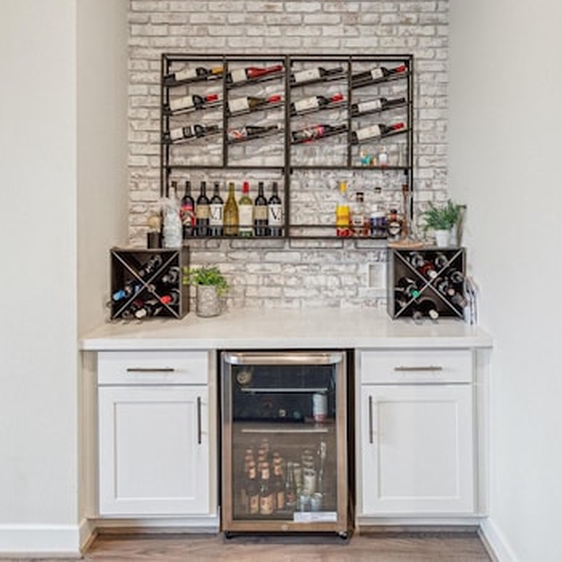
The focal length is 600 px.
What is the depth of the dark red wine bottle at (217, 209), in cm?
311.3
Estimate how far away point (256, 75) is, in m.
3.144
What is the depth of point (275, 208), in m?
3.150
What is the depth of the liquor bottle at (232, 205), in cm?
316.4
